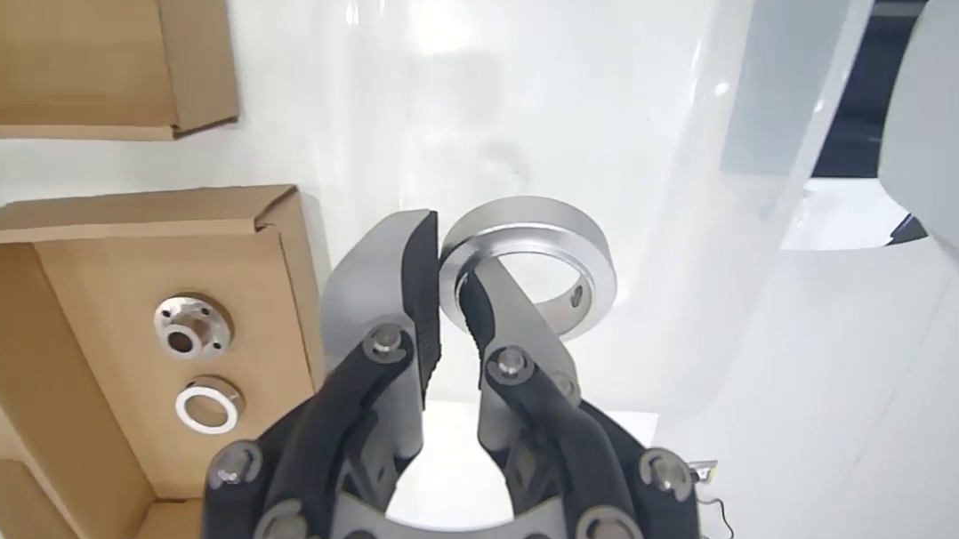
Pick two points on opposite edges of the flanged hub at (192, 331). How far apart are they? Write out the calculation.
Physical size ≈ 4.6 cm
Endpoints: (192, 294), (192, 358)
Apparent size = 358 - 294 = 64 px
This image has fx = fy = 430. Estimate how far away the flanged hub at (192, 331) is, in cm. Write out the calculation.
Depth = focal length · physical size / apparent size = 430 · 4.6 / 64 = 30.9 cm
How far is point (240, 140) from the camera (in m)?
0.262
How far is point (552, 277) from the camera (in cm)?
29.2
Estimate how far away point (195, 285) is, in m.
0.302
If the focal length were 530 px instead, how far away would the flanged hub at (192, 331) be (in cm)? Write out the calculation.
Depth = focal length · physical size / apparent size = 530 · 4.6 / 64 = 38.1 cm
